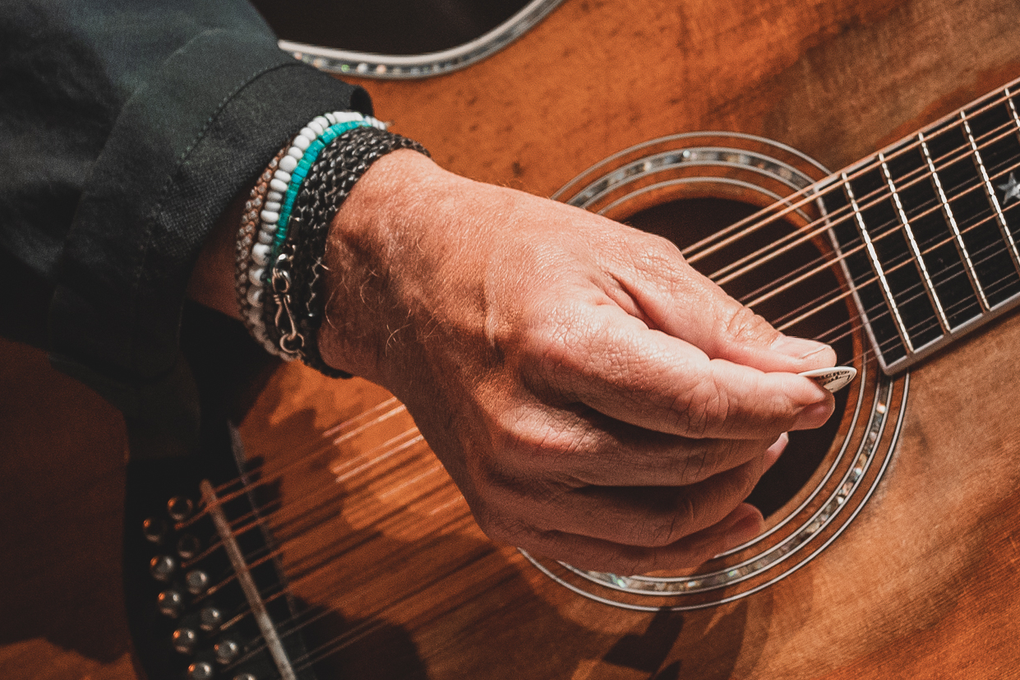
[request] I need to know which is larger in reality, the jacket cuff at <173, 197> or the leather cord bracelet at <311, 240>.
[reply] jacket cuff
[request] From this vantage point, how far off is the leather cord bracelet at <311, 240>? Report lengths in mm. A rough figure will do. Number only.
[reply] 263
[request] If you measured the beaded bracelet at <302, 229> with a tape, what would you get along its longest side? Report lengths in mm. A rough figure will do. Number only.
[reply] 73
